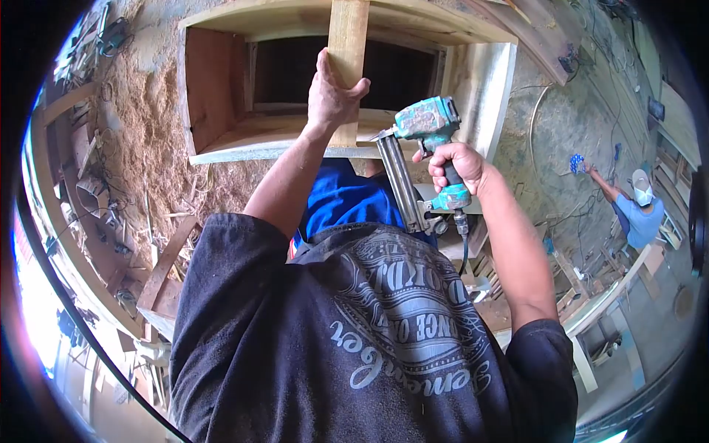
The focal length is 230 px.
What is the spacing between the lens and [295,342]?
0.176 meters

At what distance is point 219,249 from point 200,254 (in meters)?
0.025

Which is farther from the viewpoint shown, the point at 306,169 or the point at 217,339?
the point at 306,169

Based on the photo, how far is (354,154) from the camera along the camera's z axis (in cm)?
44.0

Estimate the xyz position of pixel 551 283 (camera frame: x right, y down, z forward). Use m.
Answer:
(0.285, 0.089, 0.244)

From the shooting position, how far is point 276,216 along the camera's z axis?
11.48 inches

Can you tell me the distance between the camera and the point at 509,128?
3.579 ft

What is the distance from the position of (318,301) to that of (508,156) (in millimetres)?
1545

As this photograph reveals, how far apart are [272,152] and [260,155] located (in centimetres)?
2.6

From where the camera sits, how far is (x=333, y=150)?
1.411ft

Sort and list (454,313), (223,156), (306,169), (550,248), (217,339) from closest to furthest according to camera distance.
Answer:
(217,339) < (454,313) < (306,169) < (223,156) < (550,248)

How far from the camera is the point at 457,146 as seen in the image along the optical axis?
321mm

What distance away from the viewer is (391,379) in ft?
0.510

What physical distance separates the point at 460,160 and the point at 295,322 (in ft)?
1.046

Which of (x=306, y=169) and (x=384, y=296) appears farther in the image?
(x=306, y=169)

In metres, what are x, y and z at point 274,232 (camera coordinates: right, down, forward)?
(-0.115, 0.011, 0.279)

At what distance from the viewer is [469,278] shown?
120.7 cm

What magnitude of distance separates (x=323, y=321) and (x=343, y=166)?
0.442 m

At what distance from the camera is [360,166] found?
1.213m

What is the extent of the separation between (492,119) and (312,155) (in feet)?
1.320

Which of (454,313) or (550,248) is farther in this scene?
(550,248)

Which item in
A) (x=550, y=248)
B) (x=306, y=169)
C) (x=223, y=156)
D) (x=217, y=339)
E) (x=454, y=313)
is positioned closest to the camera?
(x=217, y=339)

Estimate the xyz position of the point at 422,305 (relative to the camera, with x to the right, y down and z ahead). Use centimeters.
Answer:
(6.6, 9.0, 23.3)
